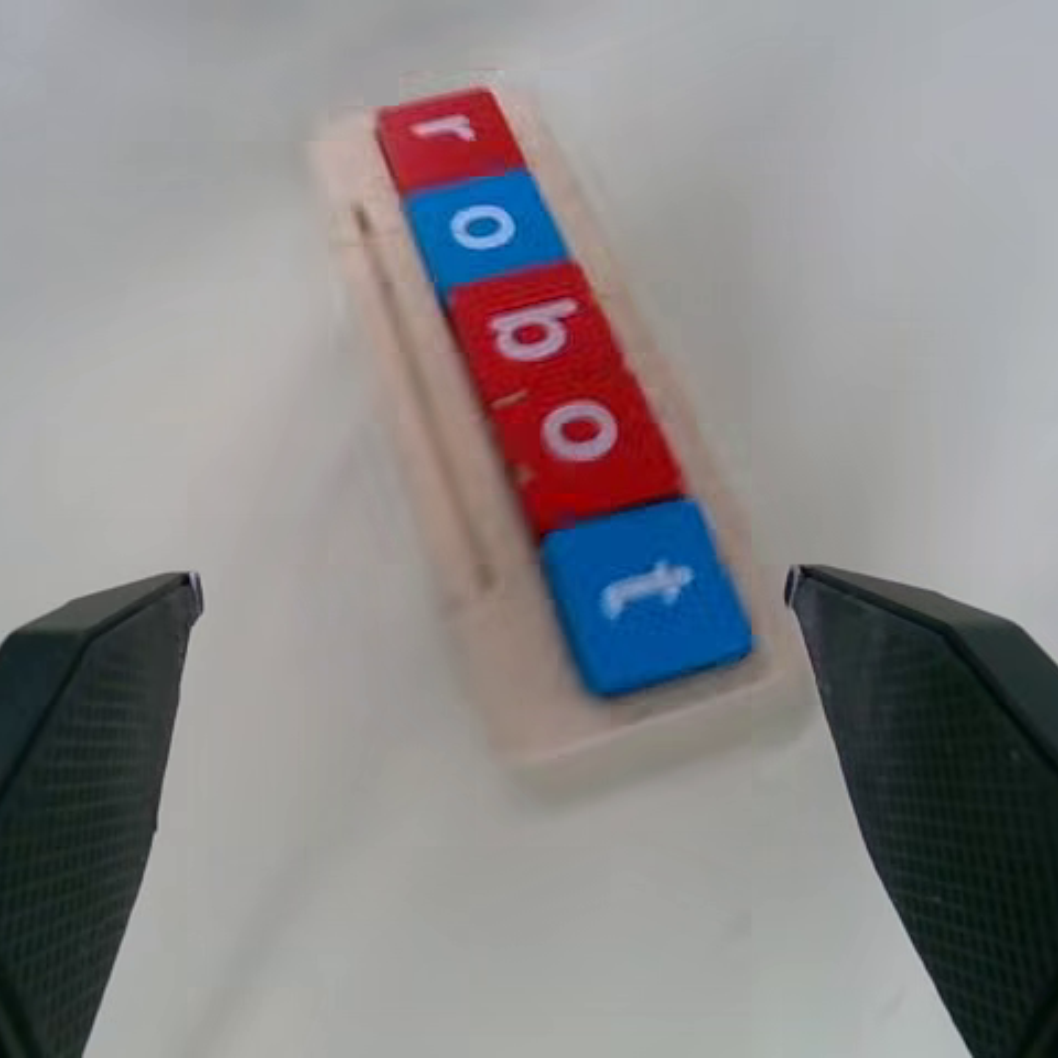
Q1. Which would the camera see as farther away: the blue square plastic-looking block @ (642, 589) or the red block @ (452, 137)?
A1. red block

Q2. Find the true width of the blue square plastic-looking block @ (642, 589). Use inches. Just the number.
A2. 1.0

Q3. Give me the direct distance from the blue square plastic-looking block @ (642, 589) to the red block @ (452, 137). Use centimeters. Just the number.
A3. 10.8

